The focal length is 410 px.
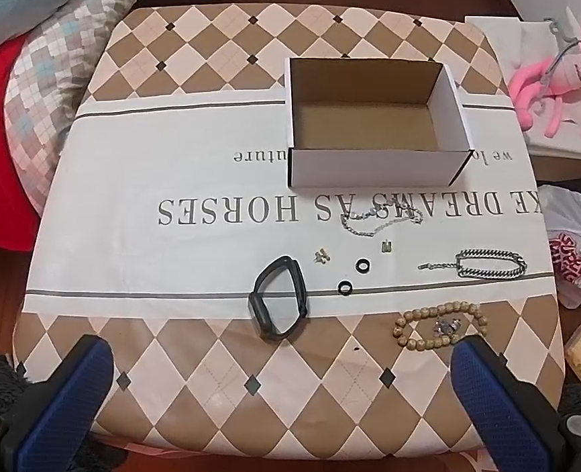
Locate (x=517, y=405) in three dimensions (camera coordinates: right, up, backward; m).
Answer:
(0.051, -0.039, -0.077)

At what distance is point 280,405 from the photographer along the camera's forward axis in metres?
0.34

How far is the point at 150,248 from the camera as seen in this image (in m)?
0.40

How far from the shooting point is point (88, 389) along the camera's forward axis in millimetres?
95

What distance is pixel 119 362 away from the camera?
1.153ft

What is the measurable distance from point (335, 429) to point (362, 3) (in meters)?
1.30

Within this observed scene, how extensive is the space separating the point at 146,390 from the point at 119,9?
23.69 inches

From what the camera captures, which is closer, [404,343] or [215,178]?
[404,343]

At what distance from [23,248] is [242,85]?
506 millimetres

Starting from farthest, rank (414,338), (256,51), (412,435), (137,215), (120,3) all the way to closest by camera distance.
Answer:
(120,3) → (256,51) → (137,215) → (414,338) → (412,435)

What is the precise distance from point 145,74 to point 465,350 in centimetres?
50.9

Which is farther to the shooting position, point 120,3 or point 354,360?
point 120,3

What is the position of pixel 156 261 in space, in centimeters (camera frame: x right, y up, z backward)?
(-13.2, -2.6, -39.1)

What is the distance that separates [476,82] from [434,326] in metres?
0.34

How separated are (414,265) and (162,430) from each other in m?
0.29

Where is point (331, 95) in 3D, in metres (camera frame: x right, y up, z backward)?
(0.049, 0.163, -0.459)

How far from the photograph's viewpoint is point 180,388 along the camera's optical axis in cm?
34.5

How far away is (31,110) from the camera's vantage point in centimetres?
44.7

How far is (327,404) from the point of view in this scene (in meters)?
0.34

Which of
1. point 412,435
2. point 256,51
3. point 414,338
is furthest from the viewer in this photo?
point 256,51

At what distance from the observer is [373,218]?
0.41m

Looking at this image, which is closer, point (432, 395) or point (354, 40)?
point (432, 395)

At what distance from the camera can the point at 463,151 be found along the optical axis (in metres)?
0.36
